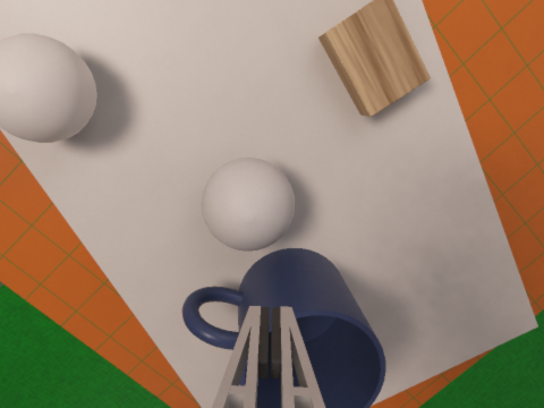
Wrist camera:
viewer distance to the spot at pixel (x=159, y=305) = 28.5cm.
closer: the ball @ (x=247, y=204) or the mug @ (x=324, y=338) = The ball.
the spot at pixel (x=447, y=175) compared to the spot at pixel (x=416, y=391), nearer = The spot at pixel (x=447, y=175).
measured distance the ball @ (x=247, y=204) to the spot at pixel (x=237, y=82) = 8.5cm.
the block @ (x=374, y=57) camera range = 23.0cm.
